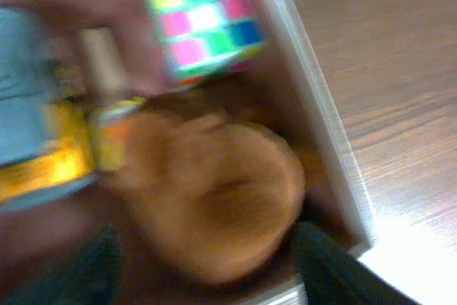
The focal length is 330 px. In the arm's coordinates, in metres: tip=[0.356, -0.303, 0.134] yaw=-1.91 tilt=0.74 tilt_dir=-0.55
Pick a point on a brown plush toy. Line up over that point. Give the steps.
Brown plush toy: pixel (212, 173)
Where the gripper would land: (182, 229)
Error right in the image ≈ 0.013 m
Error up in the image ≈ 0.028 m
Image right, in the arm's axes = (cos(yaw), sin(yaw)) = (cos(-1.91), sin(-1.91)) = (-0.333, -0.943)
Image up, in the arm's axes = (-sin(yaw), cos(yaw)) = (0.943, -0.333)
Move = error right * image right + error up * image up = 0.013 * (-0.333, -0.943) + 0.028 * (0.943, -0.333) = (0.022, -0.022) m
Goal = tip + move = (0.356, -0.303) + (0.022, -0.022) = (0.378, -0.325) m
Length of the move = sqrt(0.022^2 + (-0.022)^2) = 0.031 m
Already lined up (within 0.02 m)? 0.031 >= 0.02, so no
